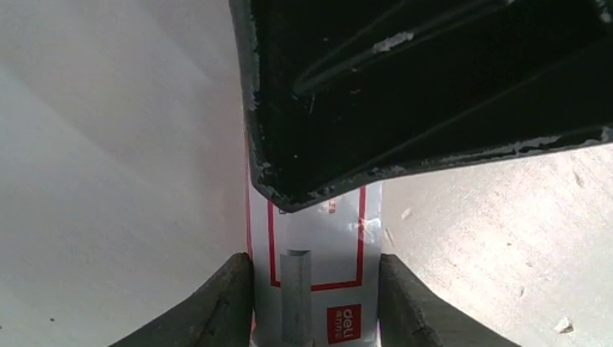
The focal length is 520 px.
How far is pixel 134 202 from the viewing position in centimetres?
15.0

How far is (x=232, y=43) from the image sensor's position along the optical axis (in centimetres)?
14.4

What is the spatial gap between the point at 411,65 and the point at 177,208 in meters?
0.09

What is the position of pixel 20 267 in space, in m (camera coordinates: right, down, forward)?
(-0.084, 0.028, 0.153)

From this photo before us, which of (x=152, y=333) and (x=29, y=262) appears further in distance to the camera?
(x=29, y=262)

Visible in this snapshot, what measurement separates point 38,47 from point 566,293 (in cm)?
16.8

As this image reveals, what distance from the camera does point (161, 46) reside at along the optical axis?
0.474ft

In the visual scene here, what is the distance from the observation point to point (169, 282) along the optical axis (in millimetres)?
153

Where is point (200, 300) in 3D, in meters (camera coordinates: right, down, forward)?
(-0.022, 0.026, 0.105)

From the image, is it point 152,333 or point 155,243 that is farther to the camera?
point 155,243

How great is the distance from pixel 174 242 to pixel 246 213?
23 mm

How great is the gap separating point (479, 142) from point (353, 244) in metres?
0.06

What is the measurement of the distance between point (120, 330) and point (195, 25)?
0.09 metres

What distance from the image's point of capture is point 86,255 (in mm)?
152

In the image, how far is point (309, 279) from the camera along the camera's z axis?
0.13 m

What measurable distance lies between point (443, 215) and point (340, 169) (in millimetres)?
61

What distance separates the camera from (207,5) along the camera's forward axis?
0.470 feet

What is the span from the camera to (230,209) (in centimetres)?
15.0

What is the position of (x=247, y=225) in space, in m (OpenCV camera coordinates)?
(-0.016, 0.014, 0.142)

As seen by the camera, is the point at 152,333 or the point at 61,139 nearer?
the point at 152,333

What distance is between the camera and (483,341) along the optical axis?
8.2cm
